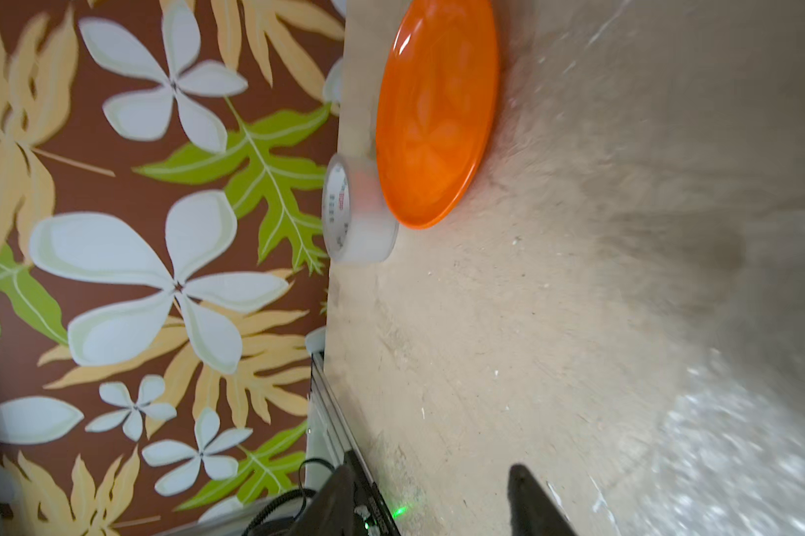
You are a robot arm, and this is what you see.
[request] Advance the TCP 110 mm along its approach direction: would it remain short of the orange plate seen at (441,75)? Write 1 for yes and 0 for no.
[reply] 1
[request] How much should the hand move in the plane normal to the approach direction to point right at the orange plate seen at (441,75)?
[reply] 8 mm to the right, 112 mm up
